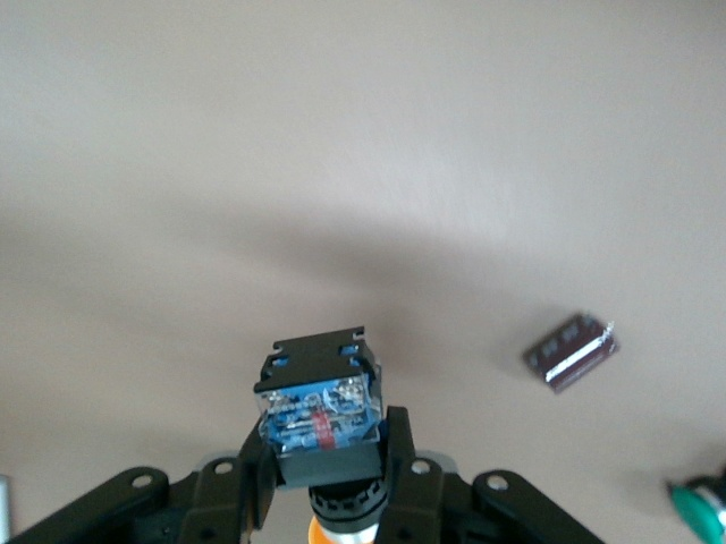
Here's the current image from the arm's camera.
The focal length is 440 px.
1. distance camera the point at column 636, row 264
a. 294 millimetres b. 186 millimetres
a
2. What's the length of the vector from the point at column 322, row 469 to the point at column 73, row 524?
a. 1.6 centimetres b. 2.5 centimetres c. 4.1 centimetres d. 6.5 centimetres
d
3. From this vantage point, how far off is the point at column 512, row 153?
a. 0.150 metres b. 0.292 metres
b
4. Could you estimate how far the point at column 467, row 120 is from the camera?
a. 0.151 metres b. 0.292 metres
b
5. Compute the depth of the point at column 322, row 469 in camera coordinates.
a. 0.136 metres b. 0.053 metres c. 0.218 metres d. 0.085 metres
a
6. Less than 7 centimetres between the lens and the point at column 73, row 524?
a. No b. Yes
a
